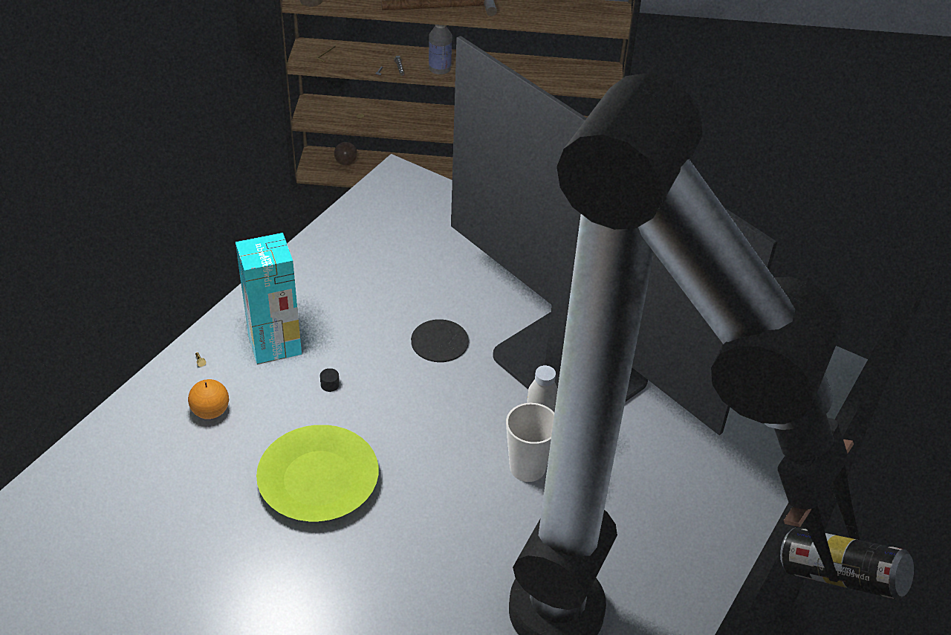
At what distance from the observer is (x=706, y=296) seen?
112.0 cm

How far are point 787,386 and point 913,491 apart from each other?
5.786 feet

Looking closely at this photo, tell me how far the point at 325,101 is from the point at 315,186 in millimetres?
239

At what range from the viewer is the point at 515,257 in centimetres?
193.4

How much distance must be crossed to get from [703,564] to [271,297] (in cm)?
76.3

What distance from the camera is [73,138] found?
3.518m

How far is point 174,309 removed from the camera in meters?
3.035

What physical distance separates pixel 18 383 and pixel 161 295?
41.7 cm

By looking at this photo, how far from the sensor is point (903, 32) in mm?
4111

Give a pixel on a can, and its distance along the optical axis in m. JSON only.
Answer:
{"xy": [850, 563], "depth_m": 1.280}

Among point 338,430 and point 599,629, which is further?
point 338,430

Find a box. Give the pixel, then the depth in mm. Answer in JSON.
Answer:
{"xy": [269, 297], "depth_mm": 1859}

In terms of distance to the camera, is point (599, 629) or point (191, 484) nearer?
point (599, 629)

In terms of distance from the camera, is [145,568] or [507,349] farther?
[507,349]

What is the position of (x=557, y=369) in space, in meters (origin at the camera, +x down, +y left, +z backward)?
(0.084, -0.133, -1.941)

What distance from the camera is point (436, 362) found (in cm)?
197.0

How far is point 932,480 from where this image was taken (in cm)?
273.9

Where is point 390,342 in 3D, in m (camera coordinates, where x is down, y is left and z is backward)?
(0.041, 0.142, -1.998)

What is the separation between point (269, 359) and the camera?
6.405 feet
